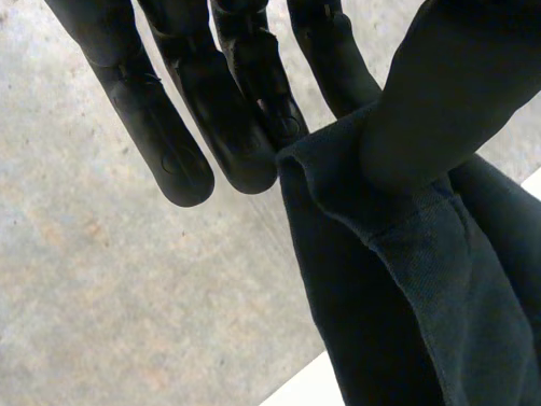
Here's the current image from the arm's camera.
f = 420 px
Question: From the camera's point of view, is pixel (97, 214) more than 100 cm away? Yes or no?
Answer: No.

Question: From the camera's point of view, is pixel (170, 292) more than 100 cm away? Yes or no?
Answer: No.

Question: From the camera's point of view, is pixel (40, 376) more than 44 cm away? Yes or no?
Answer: Yes.

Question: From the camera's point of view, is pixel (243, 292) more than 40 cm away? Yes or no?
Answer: Yes.

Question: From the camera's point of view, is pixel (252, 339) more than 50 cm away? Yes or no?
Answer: Yes.

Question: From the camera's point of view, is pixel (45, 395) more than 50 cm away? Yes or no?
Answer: Yes.

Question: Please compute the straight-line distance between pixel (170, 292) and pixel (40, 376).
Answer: That's roughly 23.0 cm.

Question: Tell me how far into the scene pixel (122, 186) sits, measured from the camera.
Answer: Looks like 72.6 cm.

